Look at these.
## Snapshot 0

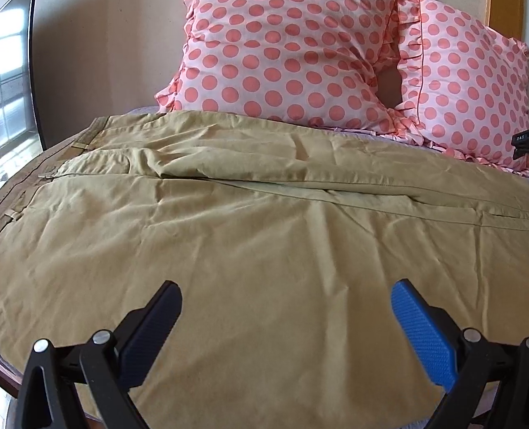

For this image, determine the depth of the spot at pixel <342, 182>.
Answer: 24.5 cm.
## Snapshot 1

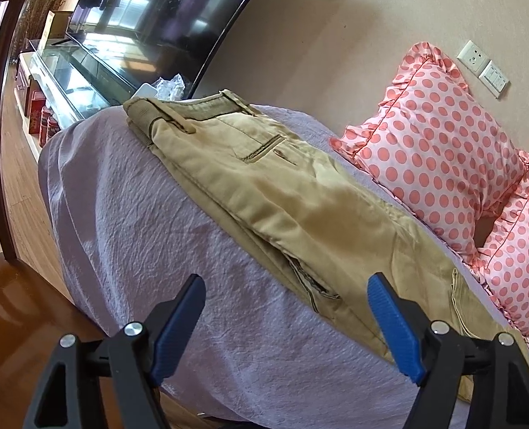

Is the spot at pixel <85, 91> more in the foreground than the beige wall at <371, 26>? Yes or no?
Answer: No.
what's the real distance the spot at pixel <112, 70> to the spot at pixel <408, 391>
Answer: 121.3 cm.
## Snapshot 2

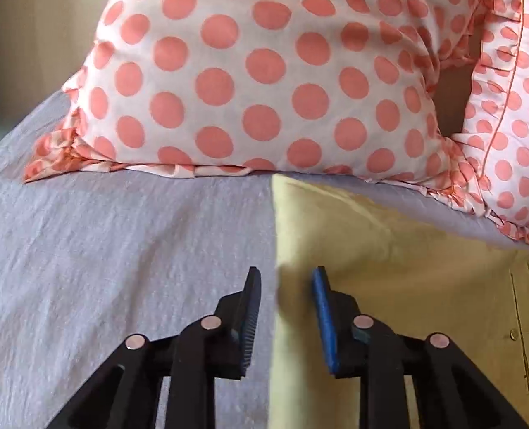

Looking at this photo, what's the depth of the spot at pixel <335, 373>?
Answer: 6.2 cm.
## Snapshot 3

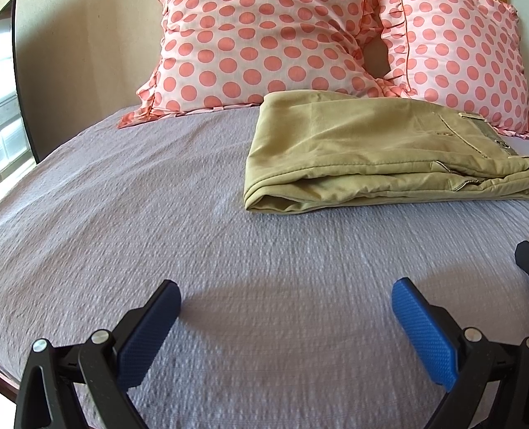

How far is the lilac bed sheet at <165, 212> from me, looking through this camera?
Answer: 17.5 cm.
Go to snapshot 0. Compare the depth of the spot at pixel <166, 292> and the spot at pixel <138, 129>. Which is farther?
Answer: The spot at pixel <138, 129>.
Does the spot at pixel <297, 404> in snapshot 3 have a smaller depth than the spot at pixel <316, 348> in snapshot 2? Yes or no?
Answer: Yes.
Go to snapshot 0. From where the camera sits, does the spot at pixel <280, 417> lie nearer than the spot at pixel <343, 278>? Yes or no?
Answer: Yes.
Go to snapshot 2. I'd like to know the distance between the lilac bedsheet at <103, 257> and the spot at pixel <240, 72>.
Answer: 16.3 cm.
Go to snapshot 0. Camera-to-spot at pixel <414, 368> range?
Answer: 10.9 cm.
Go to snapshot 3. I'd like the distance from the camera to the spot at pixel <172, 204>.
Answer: 18.2 cm.
